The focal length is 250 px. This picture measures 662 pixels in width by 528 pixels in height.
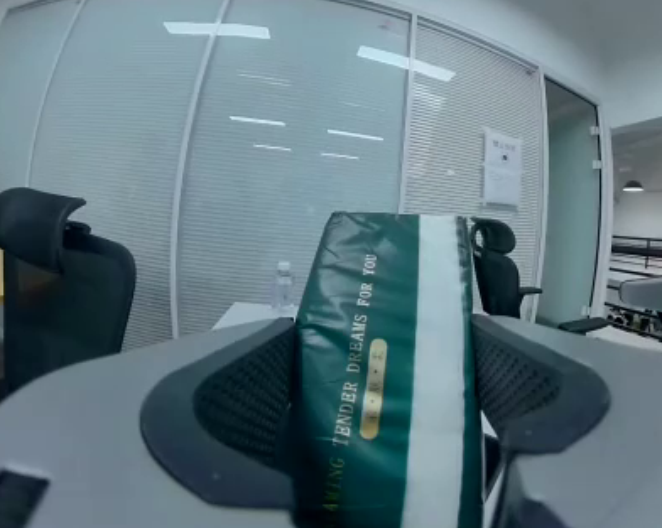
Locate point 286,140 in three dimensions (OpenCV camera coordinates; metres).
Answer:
(-0.232, -0.576, 1.128)

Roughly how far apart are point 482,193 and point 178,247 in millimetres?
1654

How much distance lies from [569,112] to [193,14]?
3053 millimetres

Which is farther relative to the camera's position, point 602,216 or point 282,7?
point 602,216

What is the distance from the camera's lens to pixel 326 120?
1.121 m

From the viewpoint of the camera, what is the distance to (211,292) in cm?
125.3

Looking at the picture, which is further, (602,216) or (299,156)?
(602,216)

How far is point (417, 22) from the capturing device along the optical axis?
101.7 centimetres

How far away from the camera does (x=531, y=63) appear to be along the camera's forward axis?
42.84 inches

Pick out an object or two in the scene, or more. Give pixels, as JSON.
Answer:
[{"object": "pack", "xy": [392, 420]}]

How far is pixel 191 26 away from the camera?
0.938 metres

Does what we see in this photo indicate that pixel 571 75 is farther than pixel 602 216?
No

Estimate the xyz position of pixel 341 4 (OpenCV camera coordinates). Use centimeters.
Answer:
(-1.0, -143.7, 96.8)

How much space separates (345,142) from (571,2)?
2.964m

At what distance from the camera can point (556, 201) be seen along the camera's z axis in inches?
66.20

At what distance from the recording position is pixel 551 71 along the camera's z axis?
1119 millimetres

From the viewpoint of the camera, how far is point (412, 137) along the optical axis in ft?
3.845

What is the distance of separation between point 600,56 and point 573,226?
1.901 m
